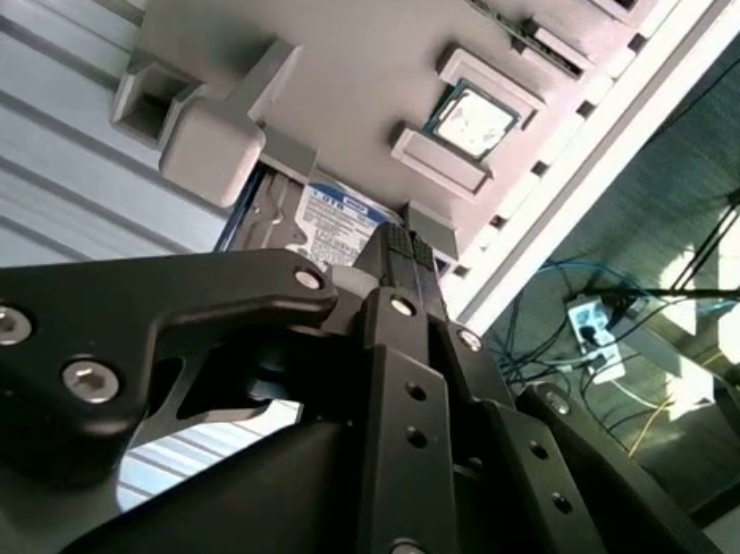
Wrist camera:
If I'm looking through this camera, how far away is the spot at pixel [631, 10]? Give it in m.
approx. 0.296 metres
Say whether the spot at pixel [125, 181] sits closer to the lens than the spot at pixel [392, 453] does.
no
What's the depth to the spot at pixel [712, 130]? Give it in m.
approx. 1.191 metres
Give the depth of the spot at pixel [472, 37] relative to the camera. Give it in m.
approx. 0.325 metres
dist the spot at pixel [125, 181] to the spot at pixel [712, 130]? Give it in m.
approx. 1.152 metres
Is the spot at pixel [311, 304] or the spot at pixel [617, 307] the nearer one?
the spot at pixel [311, 304]
